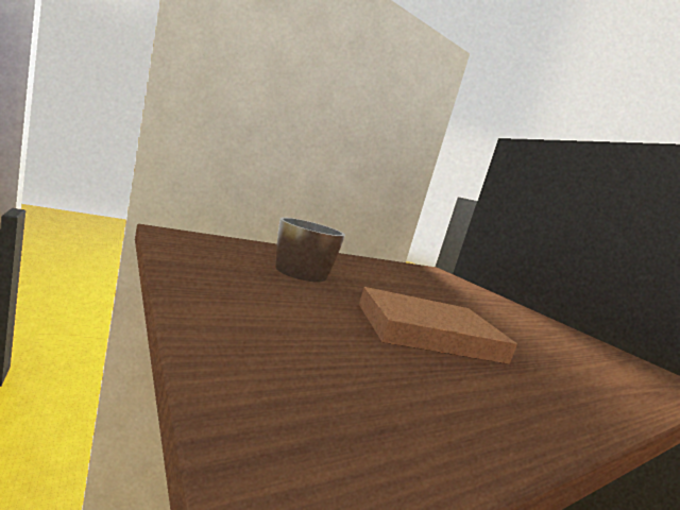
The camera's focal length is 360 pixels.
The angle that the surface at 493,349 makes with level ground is 90°.
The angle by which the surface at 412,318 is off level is 1°.
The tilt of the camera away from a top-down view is 79°.
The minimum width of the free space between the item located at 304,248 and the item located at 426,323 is 3.1 inches.
